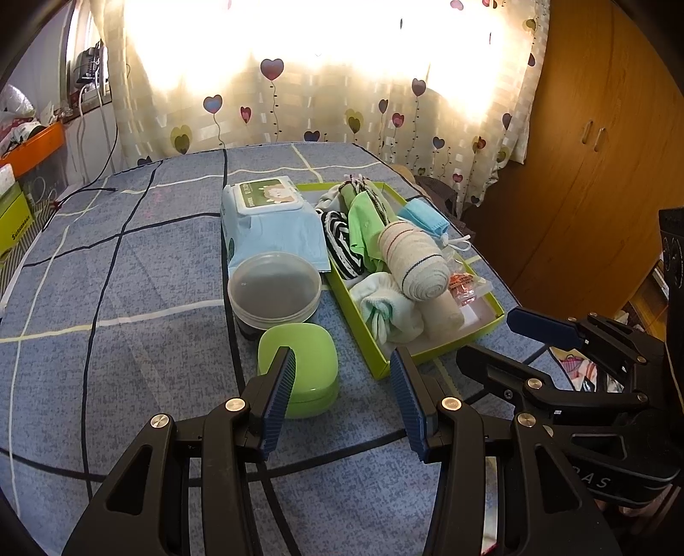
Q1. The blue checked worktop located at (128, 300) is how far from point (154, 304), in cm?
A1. Approx. 3.9 centimetres.

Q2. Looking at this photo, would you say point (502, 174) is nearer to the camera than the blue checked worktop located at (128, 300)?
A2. No.

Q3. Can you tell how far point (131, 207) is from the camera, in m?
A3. Approx. 0.325 metres.

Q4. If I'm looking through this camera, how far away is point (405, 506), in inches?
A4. Approx. 5.3 inches.

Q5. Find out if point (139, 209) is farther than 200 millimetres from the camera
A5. Yes.

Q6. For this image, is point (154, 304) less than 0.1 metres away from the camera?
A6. No.

